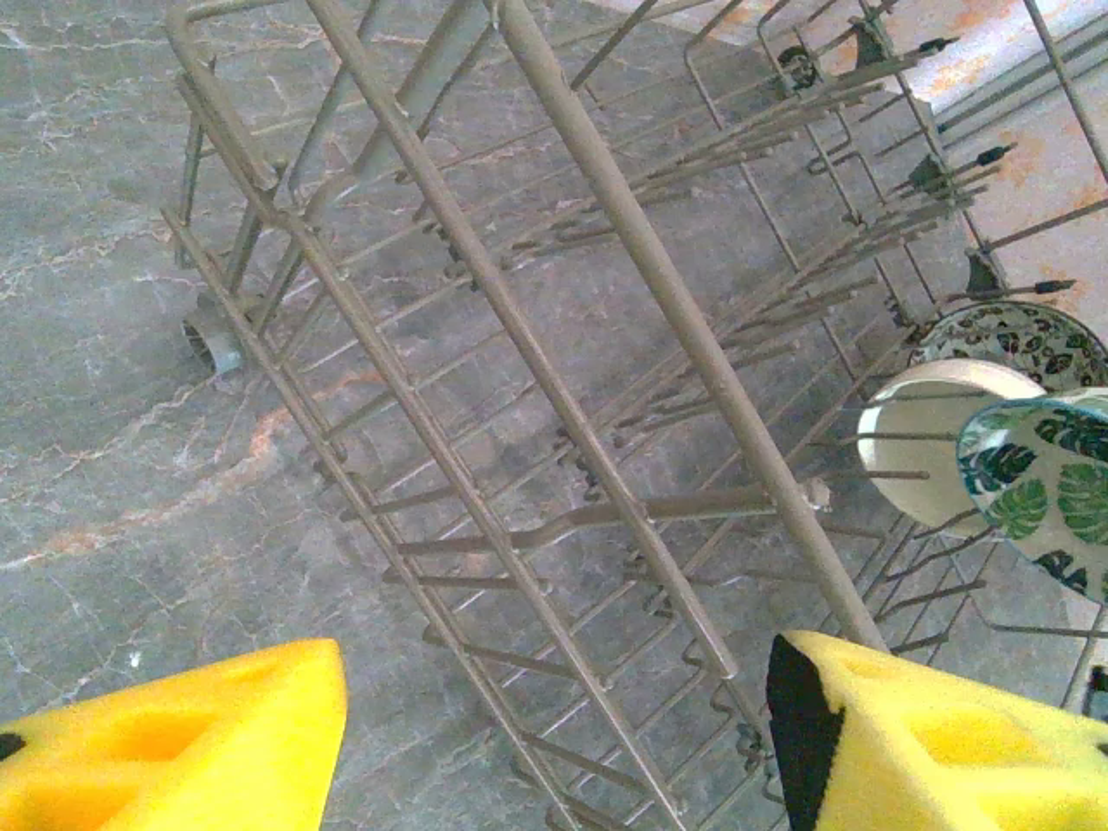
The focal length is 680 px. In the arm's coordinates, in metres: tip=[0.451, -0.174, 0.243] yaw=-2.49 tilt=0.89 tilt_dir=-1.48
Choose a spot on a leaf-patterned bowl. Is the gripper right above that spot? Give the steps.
Leaf-patterned bowl: pixel (1032, 457)
Where the gripper would land: (261, 627)
Error right in the image ≈ 0.336 m
Error up in the image ≈ 0.077 m
Image right, in the arm's axes = (cos(yaw), sin(yaw)) = (cos(-2.49), sin(-2.49)) = (-0.795, -0.606)
Image up, in the arm's axes = (-sin(yaw), cos(yaw)) = (0.606, -0.795)
Move = error right × image right + error up × image up = 0.336 × (-0.795, -0.606) + 0.077 × (0.606, -0.795) = (-0.220, -0.265) m
Goal = tip + move = (0.451, -0.174) + (-0.220, -0.265) = (0.231, -0.439) m
Length of the move = √((-0.220)² + (-0.265)²) = 0.344 m
Lined up (within 0.02 m)? 0.344 ≥ 0.02, so no
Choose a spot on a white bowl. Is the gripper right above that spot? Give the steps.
White bowl: pixel (937, 397)
Where the gripper would land: (261, 627)
Error right in the image ≈ 0.347 m
Error up in the image ≈ 0.123 m
Image right, in the arm's axes = (cos(yaw), sin(yaw)) = (cos(-2.49), sin(-2.49)) = (-0.795, -0.606)
Image up, in the arm's axes = (-sin(yaw), cos(yaw)) = (0.606, -0.795)
Move = error right × image right + error up × image up = 0.347 × (-0.795, -0.606) + 0.123 × (0.606, -0.795) = (-0.201, -0.308) m
Goal = tip + move = (0.451, -0.174) + (-0.201, -0.308) = (0.250, -0.482) m
Length of the move = √((-0.201)² + (-0.308)²) = 0.368 m
Lined up (within 0.02 m)? 0.368 ≥ 0.02, so no
